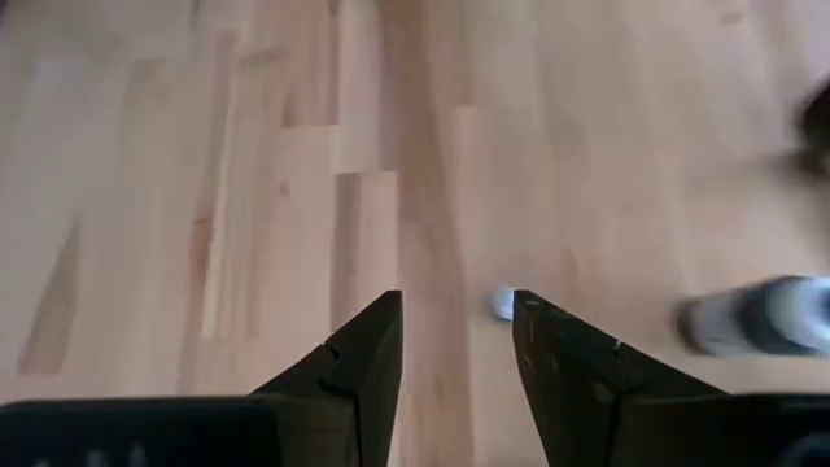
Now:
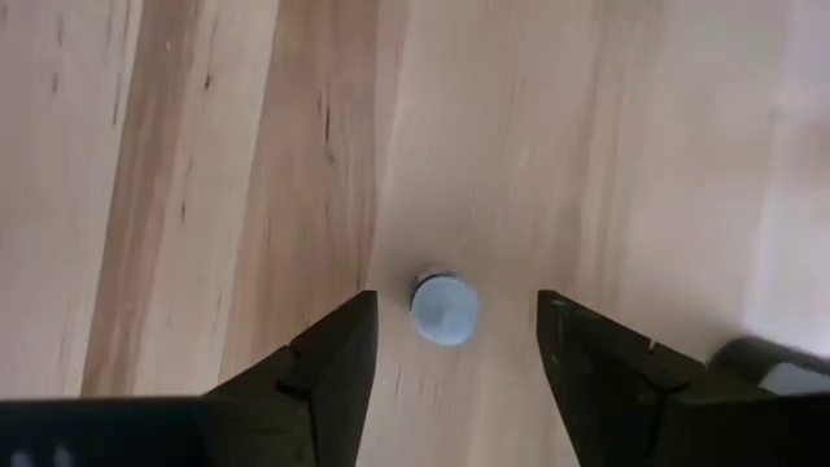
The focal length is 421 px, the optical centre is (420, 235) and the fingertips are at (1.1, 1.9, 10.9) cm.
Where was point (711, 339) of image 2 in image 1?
[664, 305]
